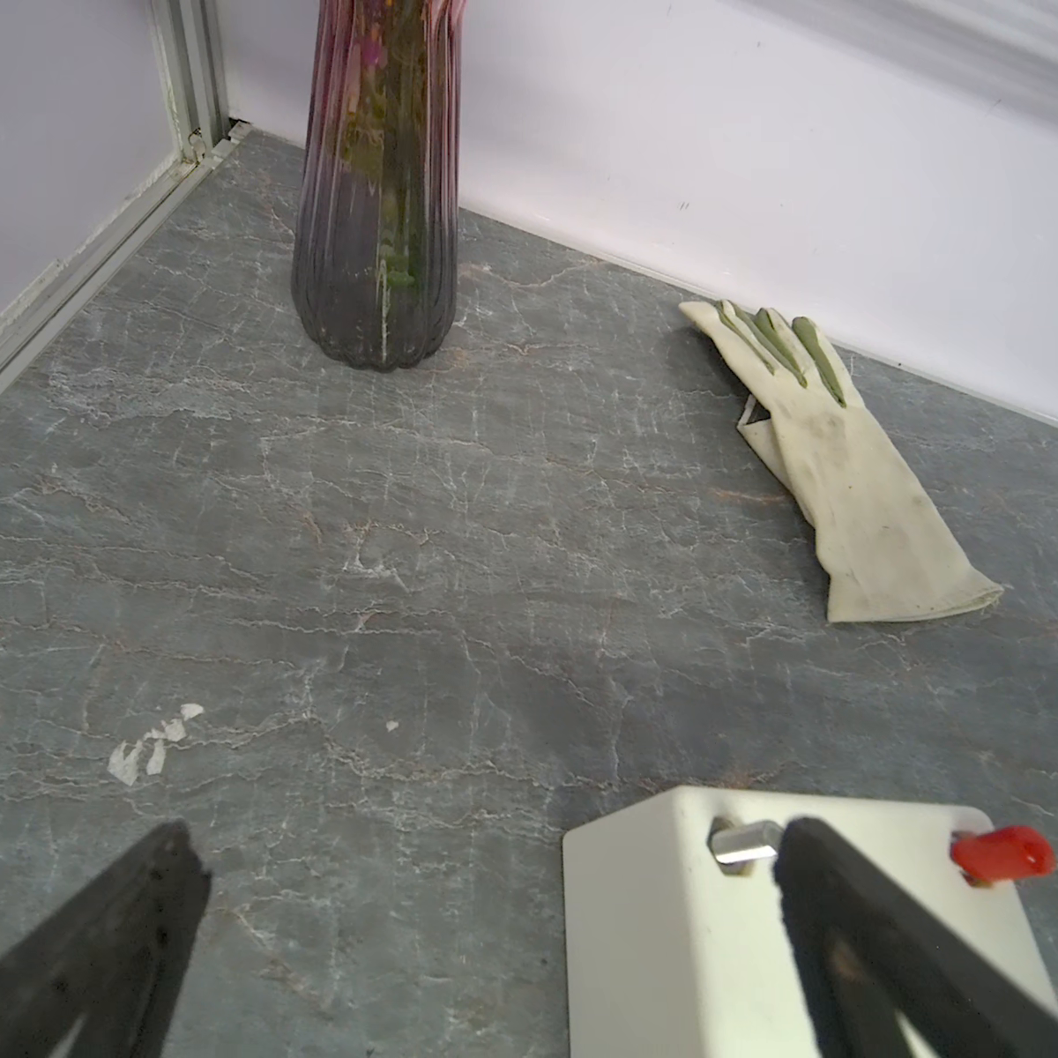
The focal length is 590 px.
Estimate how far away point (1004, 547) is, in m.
0.415
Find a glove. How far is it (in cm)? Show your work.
Position in the image: (889, 553)
Endpoints: (704, 303), (925, 618)
Span in pixels = sqrt((925 - 704)^2 + (618 - 303)^2) = 385 px
True span: about 24.7 cm
Depth = focal length * true span / span in pixels = 590 * 24.7 / 385 = 37.9 cm
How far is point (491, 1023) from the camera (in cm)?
22.6
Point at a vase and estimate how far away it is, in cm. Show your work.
Position in the image: (377, 204)
Endpoints: (303, 181), (456, 186)
Span in pixels = sqrt((456 - 303)^2 + (186 - 181)^2) = 153 px
True span: about 7.9 cm
Depth = focal length * true span / span in pixels = 590 * 7.9 / 153 = 30.5 cm
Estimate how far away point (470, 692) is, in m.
0.287
